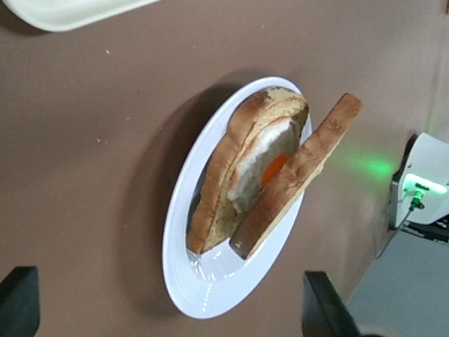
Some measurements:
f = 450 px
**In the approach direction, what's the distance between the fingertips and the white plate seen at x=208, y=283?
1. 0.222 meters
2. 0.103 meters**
1. 0.222 meters

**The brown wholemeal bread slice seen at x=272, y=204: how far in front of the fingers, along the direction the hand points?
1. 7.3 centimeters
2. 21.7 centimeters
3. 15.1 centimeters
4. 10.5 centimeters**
3. 15.1 centimeters

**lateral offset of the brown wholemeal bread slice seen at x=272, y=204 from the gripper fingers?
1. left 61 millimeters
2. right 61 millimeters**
2. right 61 millimeters

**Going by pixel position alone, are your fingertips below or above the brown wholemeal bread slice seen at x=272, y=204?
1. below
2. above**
1. below

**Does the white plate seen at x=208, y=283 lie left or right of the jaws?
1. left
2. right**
2. right

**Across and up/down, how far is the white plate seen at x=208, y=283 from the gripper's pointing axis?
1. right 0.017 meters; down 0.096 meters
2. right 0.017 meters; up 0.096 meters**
1. right 0.017 meters; down 0.096 meters

